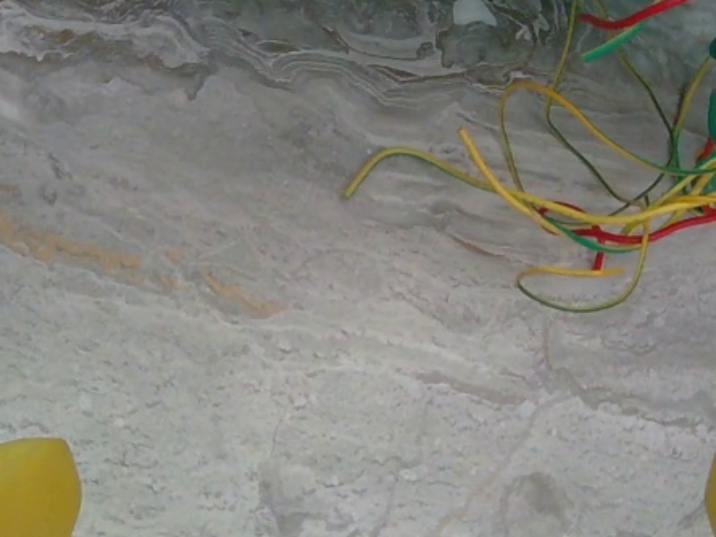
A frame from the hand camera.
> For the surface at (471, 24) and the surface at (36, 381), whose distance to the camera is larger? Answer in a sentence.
Comparing how far the surface at (471, 24) and the surface at (36, 381) are from the camera, the farther is the surface at (471, 24).
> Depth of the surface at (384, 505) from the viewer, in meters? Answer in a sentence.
The camera sees the surface at (384, 505) at a depth of 0.24 m.
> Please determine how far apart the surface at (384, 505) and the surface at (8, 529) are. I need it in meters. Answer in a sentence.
A straight line from the surface at (384, 505) to the surface at (8, 529) would be 0.17 m long.
